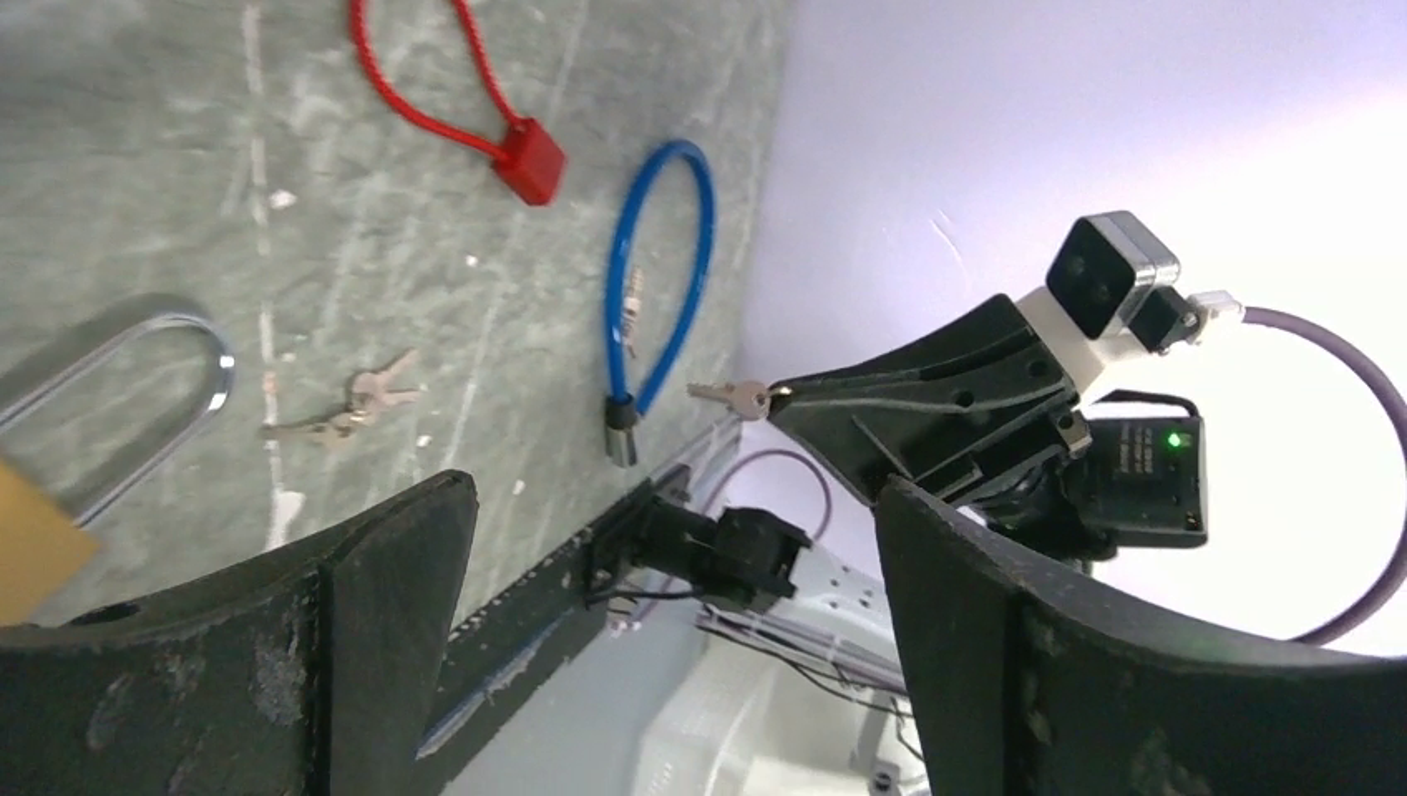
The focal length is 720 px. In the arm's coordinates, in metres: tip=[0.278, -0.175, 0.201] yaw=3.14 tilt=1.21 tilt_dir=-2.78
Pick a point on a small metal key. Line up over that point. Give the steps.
Small metal key: at (745, 397)
Going straight down, the gripper lands at: (85, 327)
Error right in the picture: about 0.125 m
Error up in the picture: about -0.053 m
Picture right, in the arm's axes = (cos(yaw), sin(yaw)) = (cos(3.14), sin(3.14)) = (-1.000, 0.002)
Picture up, in the arm's axes = (-sin(yaw), cos(yaw)) = (-0.002, -1.000)
Move = error right * picture right + error up * picture up = 0.125 * (-1.000, 0.002) + (-0.053) * (-0.002, -1.000) = (-0.125, 0.053) m
Target = tip + move = (0.278, -0.175) + (-0.125, 0.053) = (0.153, -0.122) m
Length of the move = sqrt((-0.125)^2 + 0.053^2) = 0.136 m
Lined up already (within 0.02 m)? 0.136 >= 0.02, so no
